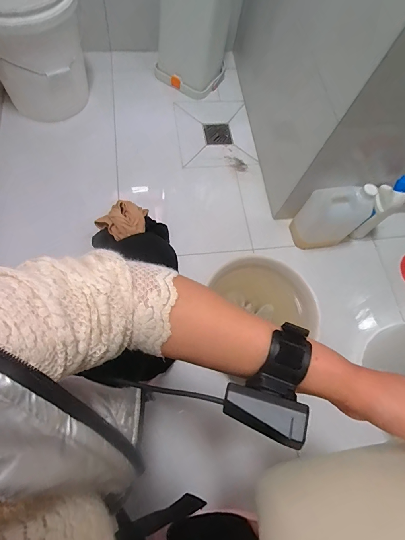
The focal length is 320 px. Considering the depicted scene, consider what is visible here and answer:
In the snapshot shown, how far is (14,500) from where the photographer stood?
0.425 feet

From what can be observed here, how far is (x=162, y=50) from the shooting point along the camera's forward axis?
3.676 ft

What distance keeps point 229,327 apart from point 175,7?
1.189m

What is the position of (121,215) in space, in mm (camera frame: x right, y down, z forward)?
(-218, -145, 828)

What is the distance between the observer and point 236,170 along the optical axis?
3.660ft

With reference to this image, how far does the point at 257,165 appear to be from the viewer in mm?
1107

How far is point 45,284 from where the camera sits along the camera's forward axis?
0.223m

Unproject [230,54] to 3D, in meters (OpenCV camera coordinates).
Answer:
(0.105, -0.816, 1.177)

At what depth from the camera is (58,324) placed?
211 millimetres

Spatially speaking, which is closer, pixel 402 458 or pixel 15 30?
pixel 402 458

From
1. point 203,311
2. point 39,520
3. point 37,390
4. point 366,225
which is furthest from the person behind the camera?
point 366,225

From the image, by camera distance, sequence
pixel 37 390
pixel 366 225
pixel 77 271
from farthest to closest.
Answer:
pixel 366 225
pixel 77 271
pixel 37 390

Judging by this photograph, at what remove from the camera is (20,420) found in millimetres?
142

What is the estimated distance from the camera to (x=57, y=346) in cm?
21.3

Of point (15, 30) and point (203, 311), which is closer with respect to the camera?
point (203, 311)

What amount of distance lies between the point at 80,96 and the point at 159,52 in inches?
13.14

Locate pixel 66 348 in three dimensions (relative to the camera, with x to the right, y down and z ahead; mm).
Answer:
(-96, 55, 219)

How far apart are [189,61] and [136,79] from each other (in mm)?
211

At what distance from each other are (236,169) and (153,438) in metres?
0.875

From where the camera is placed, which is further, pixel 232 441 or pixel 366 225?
pixel 366 225

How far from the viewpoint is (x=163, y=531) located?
0.676 metres

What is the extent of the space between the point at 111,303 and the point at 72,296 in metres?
0.030

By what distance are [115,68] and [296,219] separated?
90.3cm
